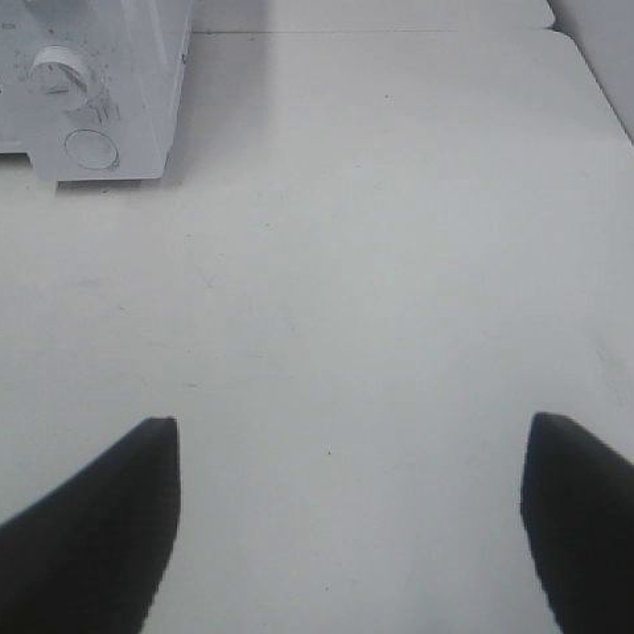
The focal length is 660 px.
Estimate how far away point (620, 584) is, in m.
0.086
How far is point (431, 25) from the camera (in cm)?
70.4
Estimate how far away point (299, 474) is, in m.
0.376
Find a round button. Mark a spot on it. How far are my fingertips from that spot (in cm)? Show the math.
Where the fingertips would meet: pixel (353, 463), depth ≈ 12.0 cm
Round button: pixel (90, 148), depth ≈ 48.2 cm
Forward = object depth - fingertip depth = 48.2 - 12.0 = 36.2 cm
Right of the fingertips ≈ -19.0 cm
Down from the fingertips ≈ -13.5 cm
Distance = √(forward² + right² + down²) = √(36.2² + (-19.0)² + (-13.5)²) = 43.1 cm
